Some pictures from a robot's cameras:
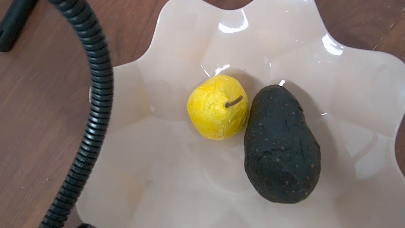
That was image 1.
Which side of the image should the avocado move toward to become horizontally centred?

Left

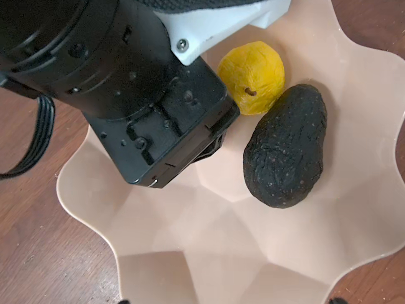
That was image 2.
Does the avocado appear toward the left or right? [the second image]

Right

